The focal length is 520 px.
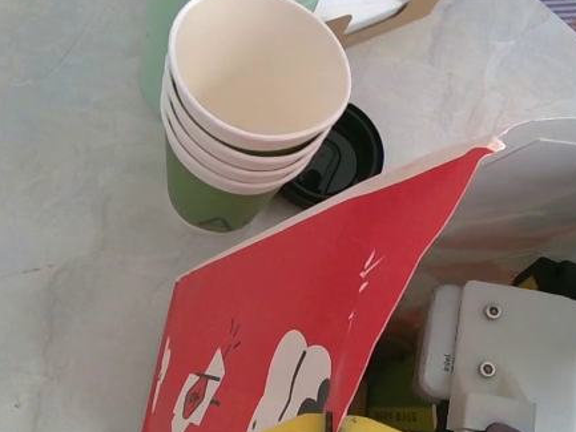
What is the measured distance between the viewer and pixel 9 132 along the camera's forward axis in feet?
1.213

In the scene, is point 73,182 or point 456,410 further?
point 73,182

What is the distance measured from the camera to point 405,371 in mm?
278

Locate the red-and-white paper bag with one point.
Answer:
[313, 289]

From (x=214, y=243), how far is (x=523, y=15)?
0.463 metres

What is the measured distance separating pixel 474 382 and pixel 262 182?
155 millimetres

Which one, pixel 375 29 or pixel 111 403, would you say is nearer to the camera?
pixel 111 403

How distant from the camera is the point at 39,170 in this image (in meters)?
0.365

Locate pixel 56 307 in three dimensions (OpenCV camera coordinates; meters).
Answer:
(-0.143, 0.058, 0.333)

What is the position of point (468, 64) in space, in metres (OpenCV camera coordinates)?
(0.187, -0.156, 0.534)

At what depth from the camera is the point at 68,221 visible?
1.169 ft

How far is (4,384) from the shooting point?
1.011 ft

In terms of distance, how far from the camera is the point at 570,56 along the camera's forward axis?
592 mm

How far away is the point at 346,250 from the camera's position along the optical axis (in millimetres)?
117

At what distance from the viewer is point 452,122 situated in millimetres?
494

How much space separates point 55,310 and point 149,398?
8.0 cm

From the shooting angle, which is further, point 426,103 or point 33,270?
point 426,103
